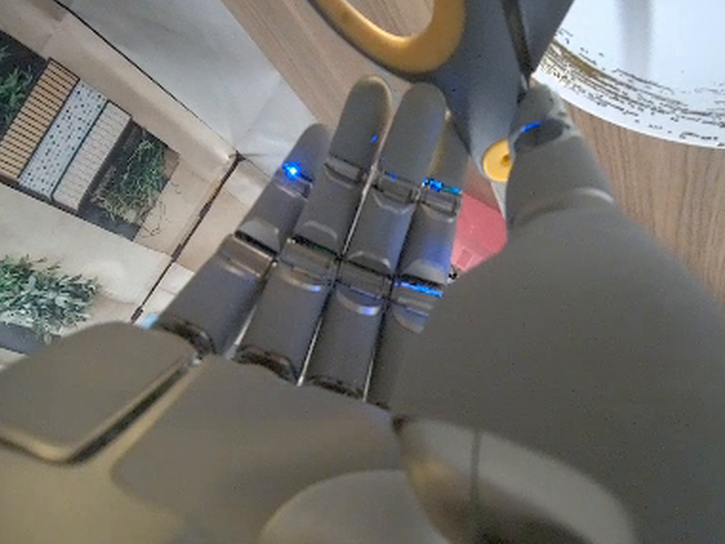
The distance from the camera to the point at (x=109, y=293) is 653 mm.
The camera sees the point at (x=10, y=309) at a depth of 579 mm.
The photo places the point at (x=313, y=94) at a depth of 645 mm.
